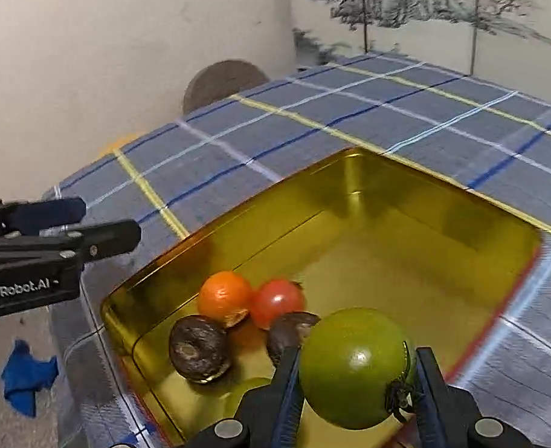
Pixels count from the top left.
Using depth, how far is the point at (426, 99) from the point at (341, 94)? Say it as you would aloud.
one hundred thirty millimetres

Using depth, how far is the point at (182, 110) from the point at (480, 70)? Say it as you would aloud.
one thousand two hundred eighty-five millimetres

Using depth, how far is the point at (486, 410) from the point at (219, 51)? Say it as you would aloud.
one thousand seven hundred ninety-one millimetres

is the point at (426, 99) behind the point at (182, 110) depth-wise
no

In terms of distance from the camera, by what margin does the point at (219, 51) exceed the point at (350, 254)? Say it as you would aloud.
one thousand three hundred sixty-seven millimetres

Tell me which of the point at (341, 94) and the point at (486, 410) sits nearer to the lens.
the point at (486, 410)

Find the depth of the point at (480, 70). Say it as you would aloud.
nine hundred eighty-two millimetres

